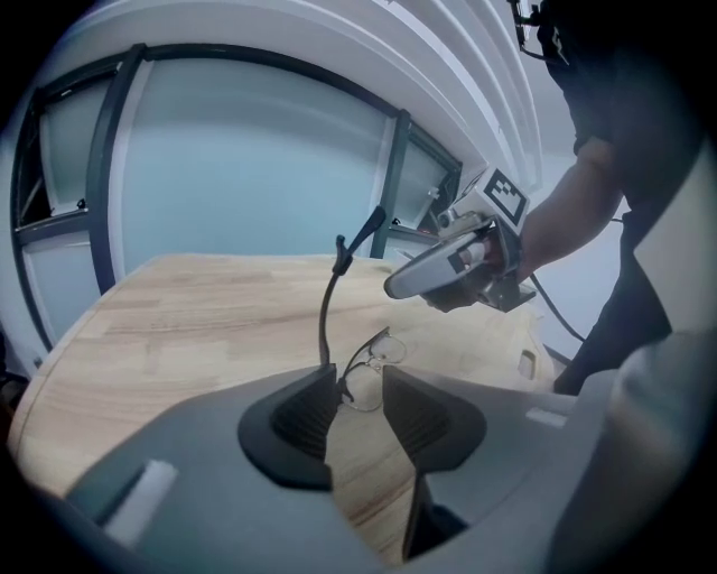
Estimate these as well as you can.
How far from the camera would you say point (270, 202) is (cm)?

81.8cm

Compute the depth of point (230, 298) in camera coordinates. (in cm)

25.4cm

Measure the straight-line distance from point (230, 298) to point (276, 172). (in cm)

84.2cm

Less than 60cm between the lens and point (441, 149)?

nope

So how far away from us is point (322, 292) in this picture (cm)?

35.9cm

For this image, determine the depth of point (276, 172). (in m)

0.765m

